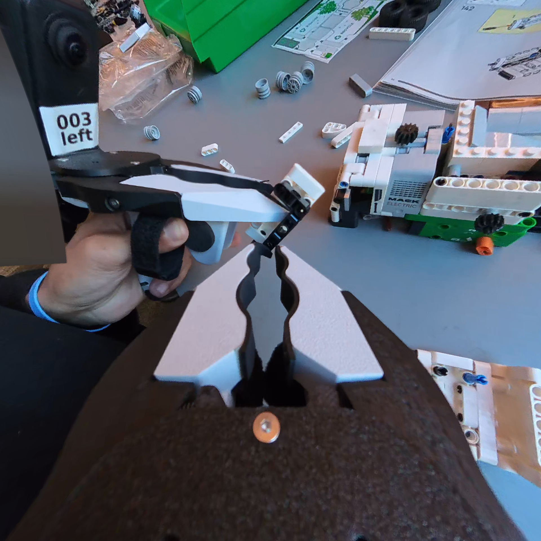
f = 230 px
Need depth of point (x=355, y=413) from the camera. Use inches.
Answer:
About 2.0 inches.
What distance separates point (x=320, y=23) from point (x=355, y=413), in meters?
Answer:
0.492 meters or so.
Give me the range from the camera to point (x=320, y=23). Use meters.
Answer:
It's 0.336 meters away.
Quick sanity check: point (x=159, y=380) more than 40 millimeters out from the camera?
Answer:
Yep.
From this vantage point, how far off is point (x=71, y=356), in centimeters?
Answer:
Maybe 17.0 centimeters.
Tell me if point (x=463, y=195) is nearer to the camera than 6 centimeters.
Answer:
Nope.
